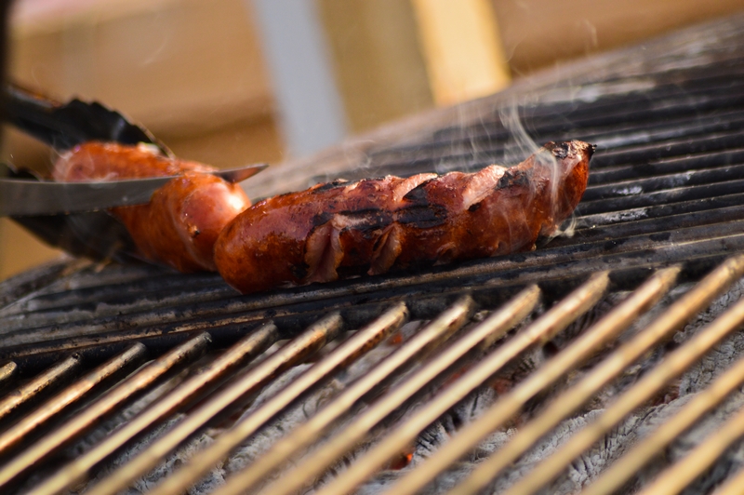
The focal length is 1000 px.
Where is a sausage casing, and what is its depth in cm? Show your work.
Location: (402, 221)
Edges: (215, 258), (586, 182)
Span in pixels = √((586 - 215)² + (258 - 182)²) = 379 px
Physical span ≈ 12.5 cm
Distance = focal length · physical span / span in pixels = 1000 · 12.5 / 379 = 33.0 cm
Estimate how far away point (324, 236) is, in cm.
33.2
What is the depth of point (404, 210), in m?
0.328
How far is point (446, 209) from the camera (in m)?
0.326
